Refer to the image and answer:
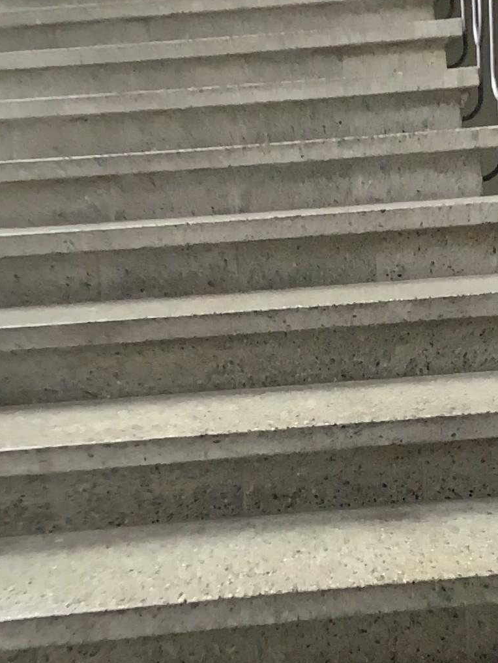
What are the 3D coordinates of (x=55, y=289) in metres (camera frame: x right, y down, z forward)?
(-0.42, -0.09, 2.29)

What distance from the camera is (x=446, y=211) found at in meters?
2.28

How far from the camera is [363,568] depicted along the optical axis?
1.48 m

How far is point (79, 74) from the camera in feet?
10.1

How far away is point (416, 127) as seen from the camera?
8.78 ft

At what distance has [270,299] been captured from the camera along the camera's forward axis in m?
2.01

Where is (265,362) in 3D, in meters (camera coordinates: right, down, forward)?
(0.03, 0.06, 2.02)

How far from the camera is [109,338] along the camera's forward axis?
6.65 feet

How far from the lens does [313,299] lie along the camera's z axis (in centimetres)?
199

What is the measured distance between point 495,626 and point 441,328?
0.67 meters

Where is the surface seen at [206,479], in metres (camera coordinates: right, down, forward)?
(-0.07, 0.25, 1.76)

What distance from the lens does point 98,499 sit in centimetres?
175

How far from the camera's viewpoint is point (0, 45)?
3.30 metres

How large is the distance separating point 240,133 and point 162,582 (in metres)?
1.52

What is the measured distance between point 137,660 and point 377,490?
51cm
